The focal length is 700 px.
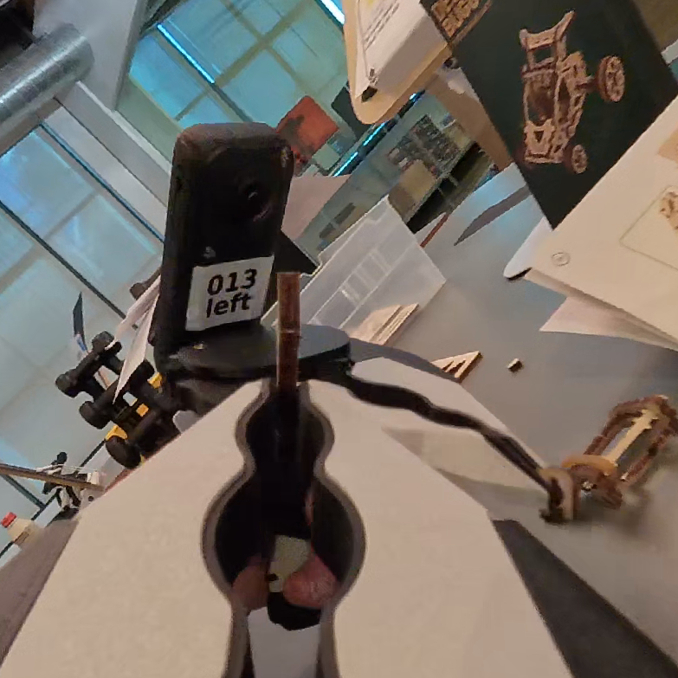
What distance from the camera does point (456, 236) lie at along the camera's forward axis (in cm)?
87.1

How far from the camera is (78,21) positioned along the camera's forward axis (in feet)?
16.633

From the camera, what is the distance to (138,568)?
0.081 m

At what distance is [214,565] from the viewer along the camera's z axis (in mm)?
83
